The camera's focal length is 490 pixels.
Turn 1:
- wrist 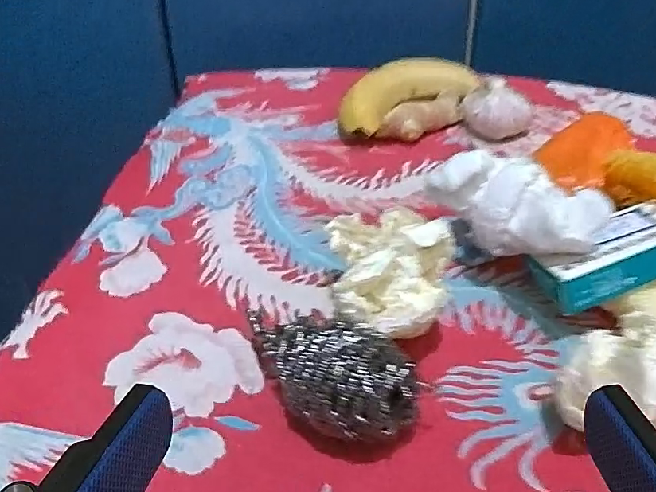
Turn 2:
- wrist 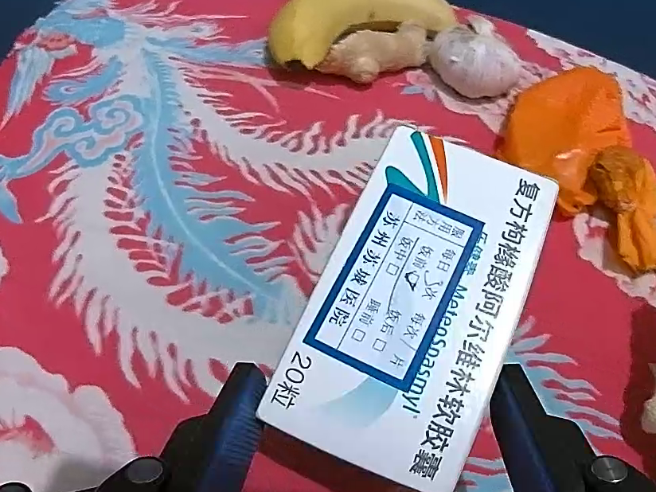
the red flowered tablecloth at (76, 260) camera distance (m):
0.152
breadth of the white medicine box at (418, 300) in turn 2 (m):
0.049
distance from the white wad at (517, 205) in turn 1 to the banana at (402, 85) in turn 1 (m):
0.204
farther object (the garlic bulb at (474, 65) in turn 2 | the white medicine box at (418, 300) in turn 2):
garlic bulb
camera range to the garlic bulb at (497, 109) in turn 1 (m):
0.344
